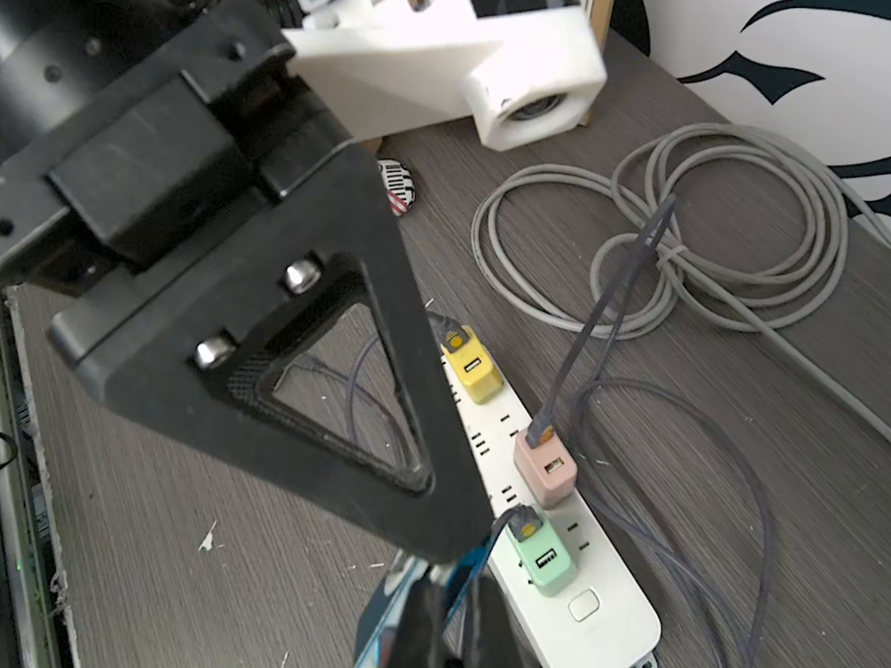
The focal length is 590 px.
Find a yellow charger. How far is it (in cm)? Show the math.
Pixel: (469, 359)
Edge pixels: (449, 328), (492, 396)
Size in the image = sqrt((492 - 449)^2 + (396 - 328)^2) = 80 px
Real size: about 5.5 cm
Depth = focal length * real size / size in the image = 590 * 5.5 / 80 = 40.6 cm
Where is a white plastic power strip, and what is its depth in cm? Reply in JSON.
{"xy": [593, 628], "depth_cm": 36.5}
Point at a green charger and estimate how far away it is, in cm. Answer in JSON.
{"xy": [540, 547], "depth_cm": 34.7}
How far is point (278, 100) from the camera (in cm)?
11.9
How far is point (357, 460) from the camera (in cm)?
12.2
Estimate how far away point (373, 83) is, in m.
0.149
